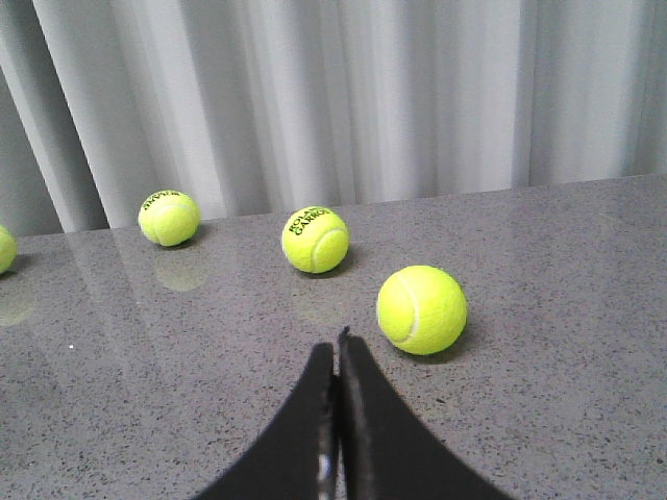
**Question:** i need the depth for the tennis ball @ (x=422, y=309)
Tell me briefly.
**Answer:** Roughly 361 millimeters from the viewpoint.

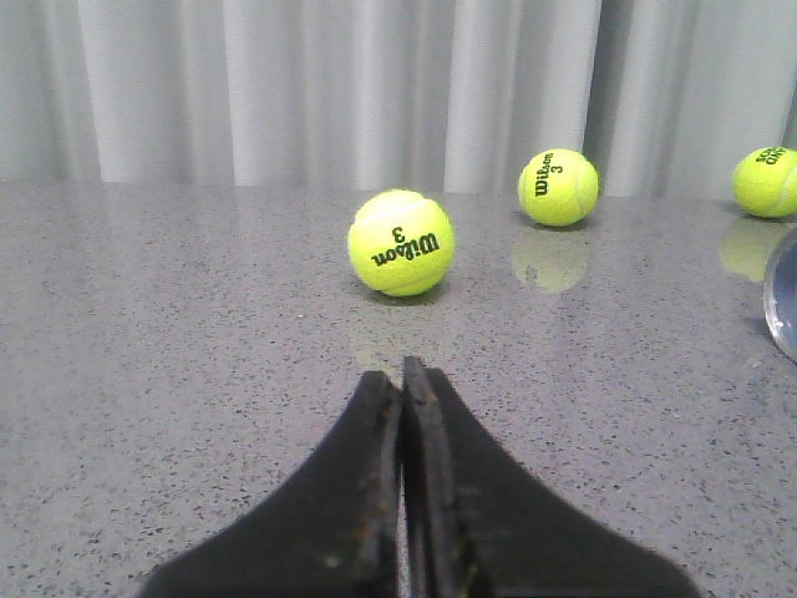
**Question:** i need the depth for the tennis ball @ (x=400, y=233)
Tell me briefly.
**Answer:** Roughly 364 millimeters from the viewpoint.

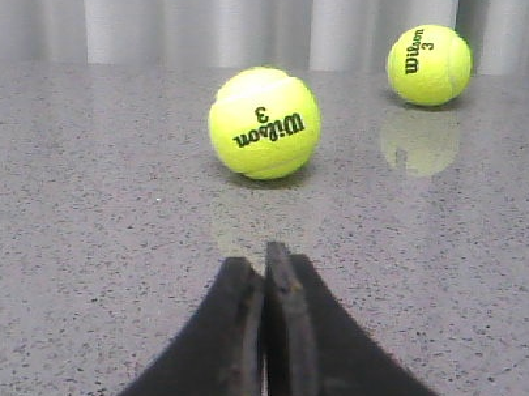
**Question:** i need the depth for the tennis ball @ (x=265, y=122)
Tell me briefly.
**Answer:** Roughly 363 millimeters from the viewpoint.

